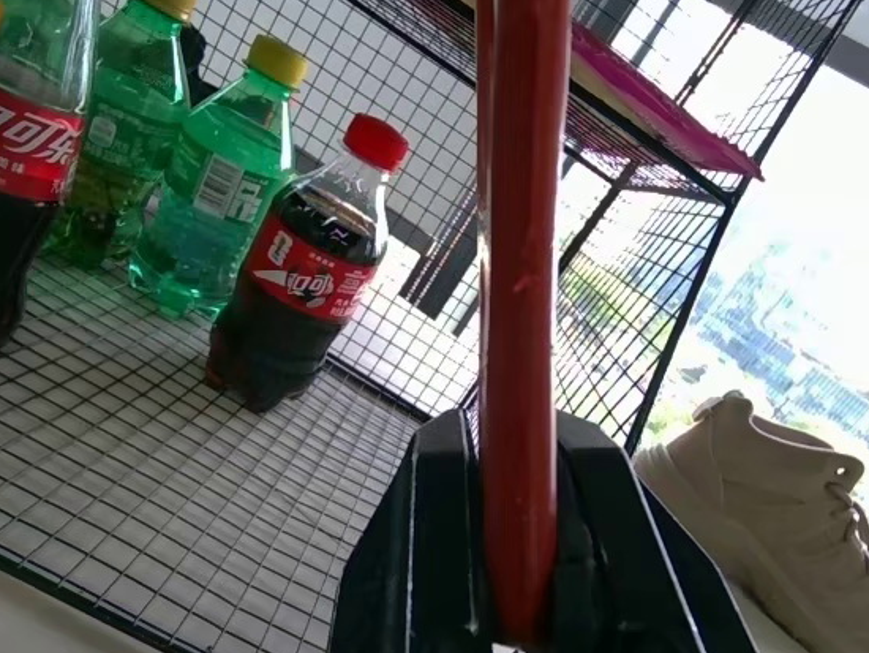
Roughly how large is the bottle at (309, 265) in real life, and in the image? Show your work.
True size ≈ 14.9 cm
Opposite edges: (241, 394), (385, 123)
Size in the image = √((385 - 241)² + (394 - 123)²) = 307 px
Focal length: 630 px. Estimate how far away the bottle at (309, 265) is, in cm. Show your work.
Distance from the camera = focal length × true size / size in the image = 630 × 14.9 / 307 = 30.6 cm
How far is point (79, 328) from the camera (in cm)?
30.1
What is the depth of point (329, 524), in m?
0.284
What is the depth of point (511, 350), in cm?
6.0
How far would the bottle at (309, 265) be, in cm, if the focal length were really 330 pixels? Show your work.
Distance from the camera = focal length × true size / size in the image = 330 × 14.9 / 307 = 16.0 cm
